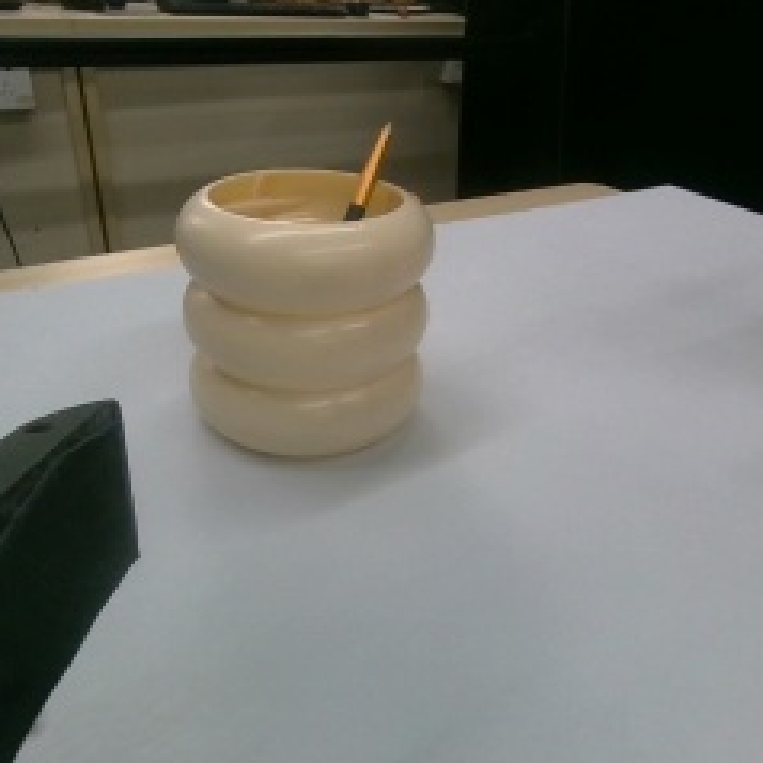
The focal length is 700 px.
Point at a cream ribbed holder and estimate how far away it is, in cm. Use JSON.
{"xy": [302, 299], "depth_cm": 24.8}
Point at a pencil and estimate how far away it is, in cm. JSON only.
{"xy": [370, 171], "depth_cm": 29.4}
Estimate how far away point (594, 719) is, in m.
0.193
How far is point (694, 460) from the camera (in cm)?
30.1
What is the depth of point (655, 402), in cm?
34.1
